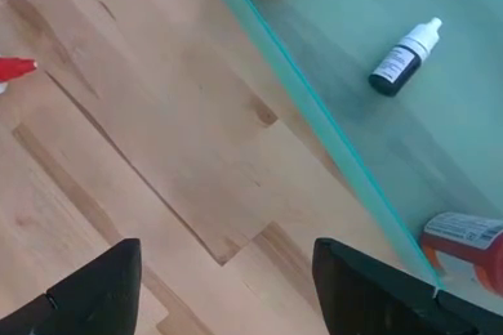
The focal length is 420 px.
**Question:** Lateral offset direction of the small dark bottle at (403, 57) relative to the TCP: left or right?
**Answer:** right

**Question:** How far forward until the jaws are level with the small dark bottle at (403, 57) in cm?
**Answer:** 14.7 centimeters

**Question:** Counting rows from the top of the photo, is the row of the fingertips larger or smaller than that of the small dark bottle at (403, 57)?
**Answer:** larger

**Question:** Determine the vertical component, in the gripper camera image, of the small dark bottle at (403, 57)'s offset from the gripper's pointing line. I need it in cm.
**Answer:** 4.4 centimeters up

